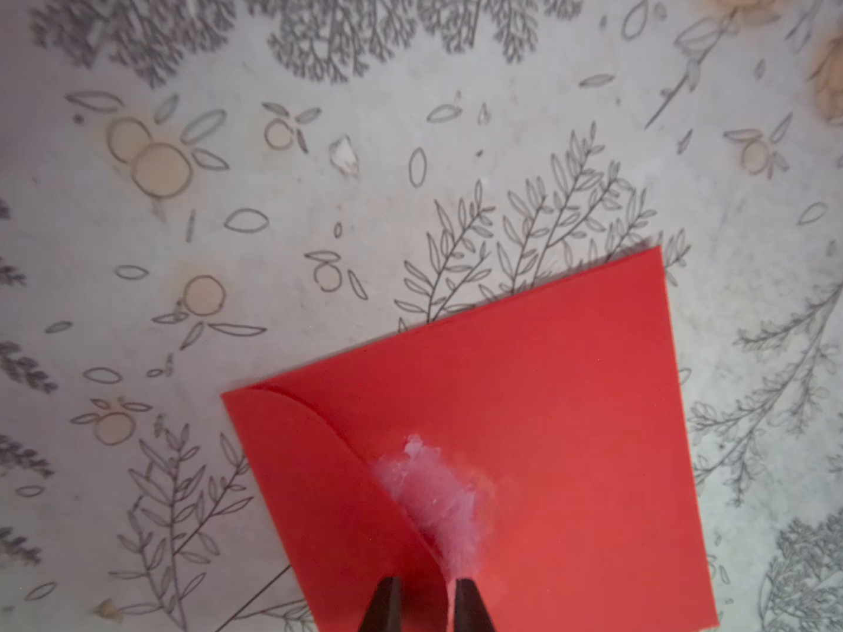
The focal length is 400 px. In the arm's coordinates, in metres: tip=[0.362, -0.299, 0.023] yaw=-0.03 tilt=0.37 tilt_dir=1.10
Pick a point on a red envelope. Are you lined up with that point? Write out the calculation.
Red envelope: at (537, 385)
Going straight down, the gripper lands at: (437, 588)
Offset right in the image: about 0.025 m
Offset up in the image: about 0.046 m
Image right, in the arm's axes = (cos(yaw), sin(yaw)) = (cos(-0.03), sin(-0.03)) = (1.000, -0.030)
Image up, in the arm's axes = (-sin(yaw), cos(yaw)) = (0.030, 1.000)
Move = offset right * image right + offset up * image up = 0.025 * (1.000, -0.030) + 0.046 * (0.030, 1.000) = (0.026, 0.045) m
New position = tip + move = (0.362, -0.299) + (0.026, 0.045) = (0.388, -0.254) m
Distance to move = sqrt(0.026^2 + 0.045^2) = 0.052 m
Lined up (within 0.02 m)? 0.052 >= 0.02, so no
